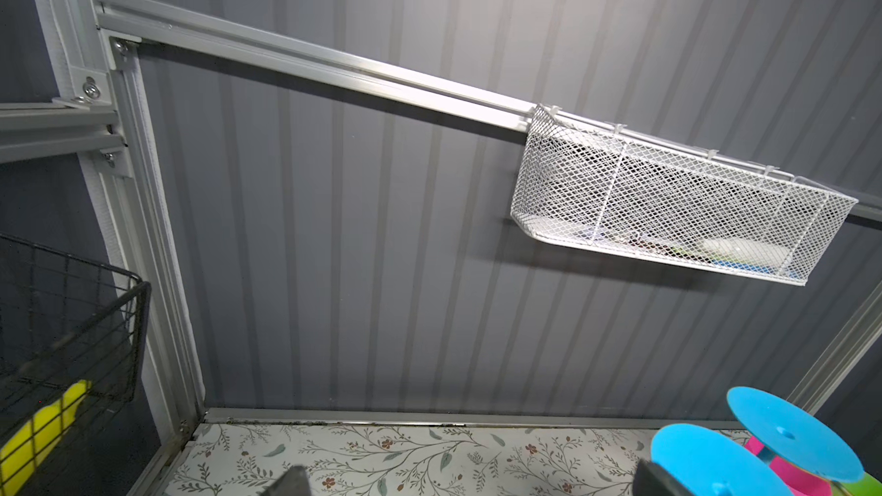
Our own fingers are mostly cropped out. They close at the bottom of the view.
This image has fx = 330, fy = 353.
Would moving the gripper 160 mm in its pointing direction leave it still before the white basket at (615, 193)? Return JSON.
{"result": true}

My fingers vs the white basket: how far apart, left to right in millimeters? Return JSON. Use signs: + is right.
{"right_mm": 147}

